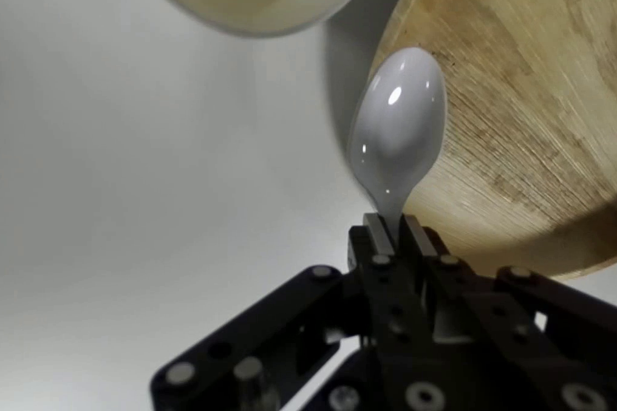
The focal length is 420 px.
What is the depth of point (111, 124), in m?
0.212
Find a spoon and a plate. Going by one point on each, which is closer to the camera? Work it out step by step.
Spoon: pixel (397, 119), depth ≈ 16.7 cm
Plate: pixel (534, 95), depth ≈ 24.5 cm
Depths: 16.7 < 24.5
Closer to the camera: spoon
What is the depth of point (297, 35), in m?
0.209
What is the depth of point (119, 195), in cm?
23.2
